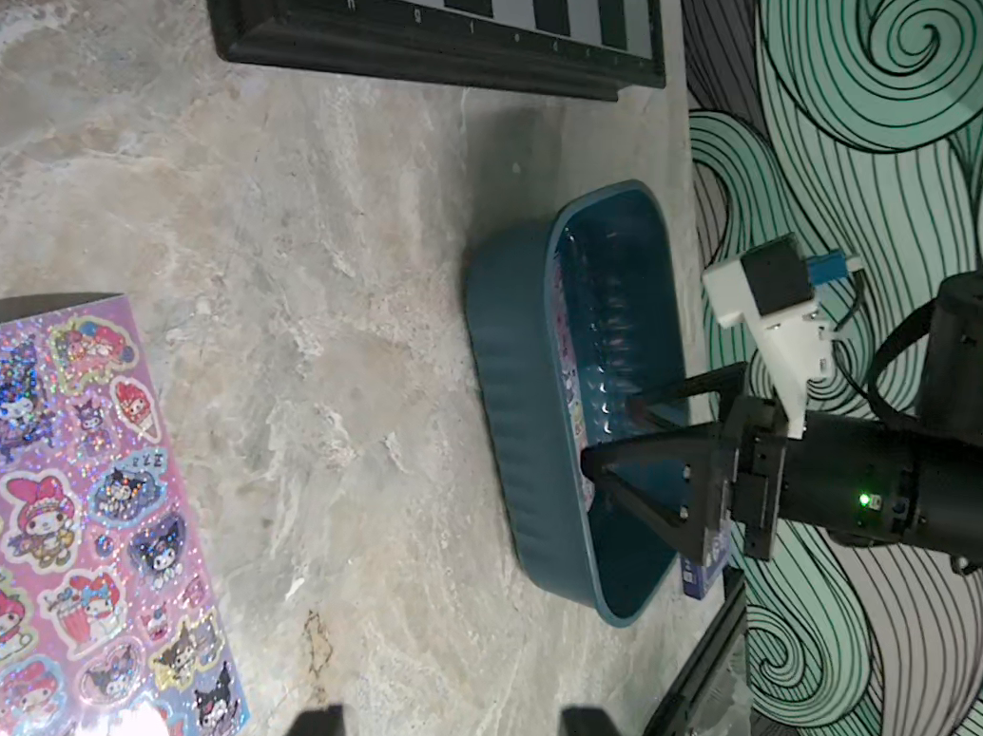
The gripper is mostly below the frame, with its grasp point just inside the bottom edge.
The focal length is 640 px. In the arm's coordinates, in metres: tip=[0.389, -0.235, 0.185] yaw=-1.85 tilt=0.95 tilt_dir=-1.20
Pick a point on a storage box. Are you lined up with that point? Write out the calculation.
Storage box: at (524, 424)
Where the gripper would land if it went straight down: (59, 554)
Offset right in the picture: about 0.223 m
Offset up in the picture: about 0.034 m
Picture right, in the arm's axes = (cos(yaw), sin(yaw)) = (cos(-1.85), sin(-1.85)) = (-0.276, -0.961)
Picture up, in the arm's axes = (-sin(yaw), cos(yaw)) = (0.961, -0.276)
Move = offset right * picture right + offset up * picture up = 0.223 * (-0.276, -0.961) + 0.034 * (0.961, -0.276) = (-0.029, -0.224) m
Target = tip + move = (0.389, -0.235) + (-0.029, -0.224) = (0.360, -0.459) m
Distance to move = sqrt((-0.029)^2 + (-0.224)^2) = 0.226 m
Lined up (within 0.02 m)? 0.226 >= 0.02, so no
